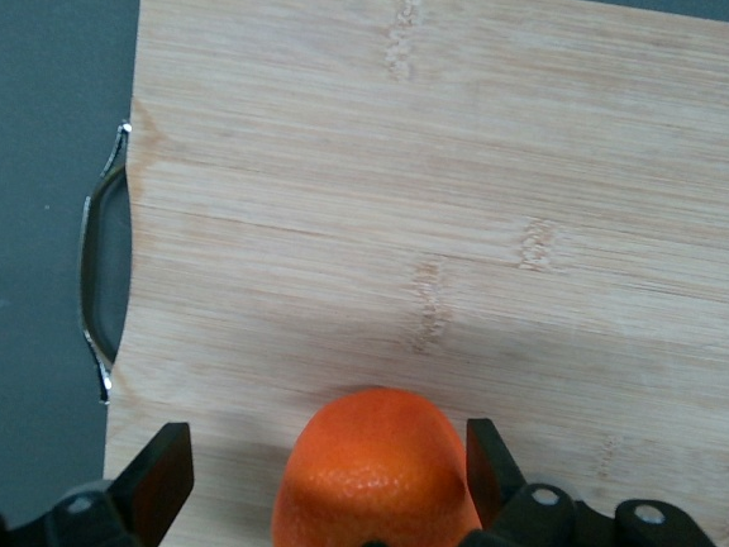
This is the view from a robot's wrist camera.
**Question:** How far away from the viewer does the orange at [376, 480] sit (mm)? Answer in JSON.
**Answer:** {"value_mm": 143}

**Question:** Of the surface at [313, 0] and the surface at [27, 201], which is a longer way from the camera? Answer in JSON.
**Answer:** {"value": "surface at [27, 201]"}

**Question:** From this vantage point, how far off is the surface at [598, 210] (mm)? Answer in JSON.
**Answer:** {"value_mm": 172}

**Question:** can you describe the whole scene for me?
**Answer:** a light wooden board with a metal handle on its left side lies on a dark grey surface. an orange fruit sits on the board at the bottom of the view, between the two black jaws of a gripper.

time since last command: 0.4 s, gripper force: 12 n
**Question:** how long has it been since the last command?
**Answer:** it's been 0.4 s since the last command.

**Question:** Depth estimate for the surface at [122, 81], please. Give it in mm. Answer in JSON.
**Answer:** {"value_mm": 184}

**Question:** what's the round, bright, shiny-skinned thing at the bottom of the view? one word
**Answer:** orange

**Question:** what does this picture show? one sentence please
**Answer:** a black gripper is positioned around an orange fruit on a light wooden board with a metal handle.

